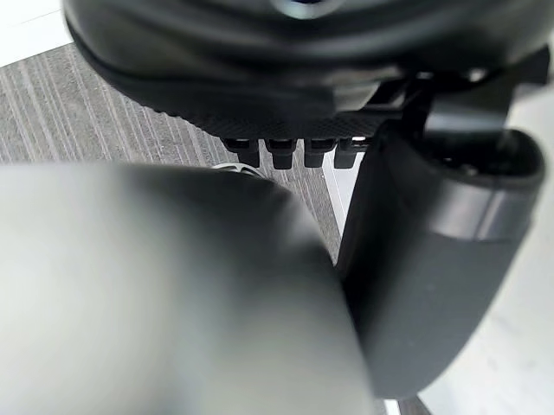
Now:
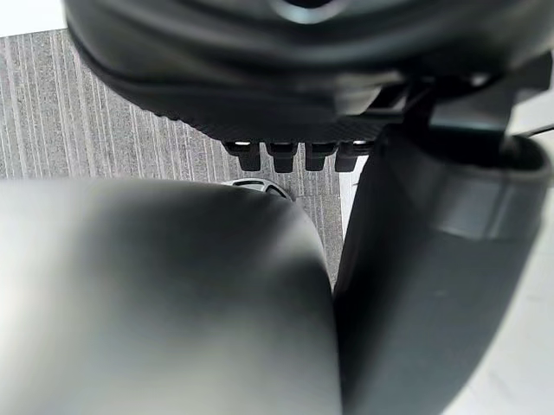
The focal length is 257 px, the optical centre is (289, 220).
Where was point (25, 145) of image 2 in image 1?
hidden
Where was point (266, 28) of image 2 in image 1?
on the gripper
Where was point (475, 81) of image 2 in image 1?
on the gripper
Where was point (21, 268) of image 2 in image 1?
out of view
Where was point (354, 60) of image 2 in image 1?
on the gripper
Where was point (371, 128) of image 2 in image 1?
on the gripper
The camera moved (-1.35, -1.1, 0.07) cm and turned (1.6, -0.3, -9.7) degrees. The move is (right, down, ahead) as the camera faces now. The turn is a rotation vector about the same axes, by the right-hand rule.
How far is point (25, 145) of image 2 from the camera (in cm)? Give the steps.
In image 1: hidden, so can't triangulate
Depth ≈ 59.6 cm
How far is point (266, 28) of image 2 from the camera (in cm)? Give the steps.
In image 1: it moves with the camera, so can't triangulate
Depth ≈ 4.0 cm
